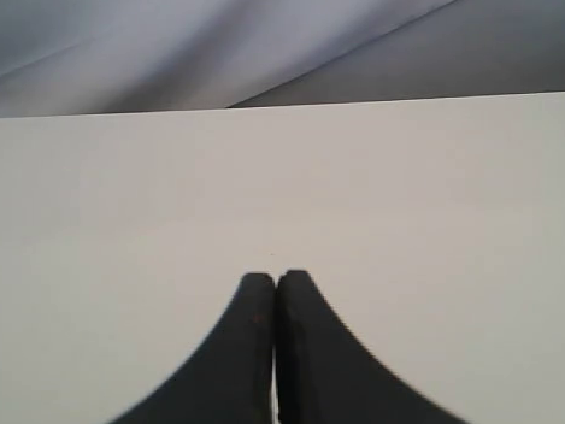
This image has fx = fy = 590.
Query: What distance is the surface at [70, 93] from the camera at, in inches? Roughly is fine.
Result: 37 inches from the camera.
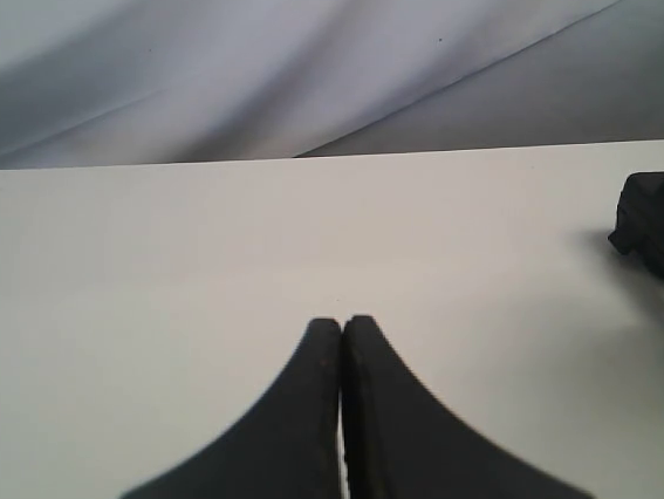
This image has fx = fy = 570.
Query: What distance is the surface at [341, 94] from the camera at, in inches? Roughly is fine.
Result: 35 inches from the camera.
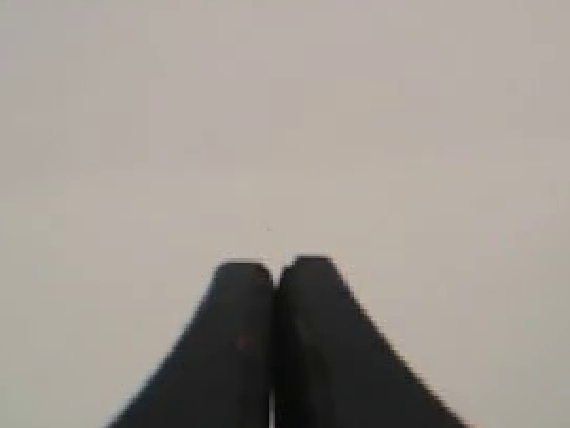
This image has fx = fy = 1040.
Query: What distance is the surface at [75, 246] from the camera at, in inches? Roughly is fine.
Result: 18 inches from the camera.
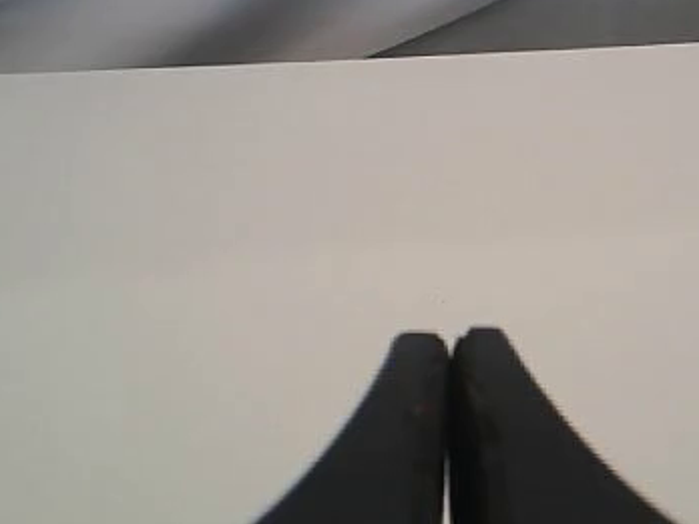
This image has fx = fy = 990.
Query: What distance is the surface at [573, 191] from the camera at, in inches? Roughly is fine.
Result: 20 inches from the camera.
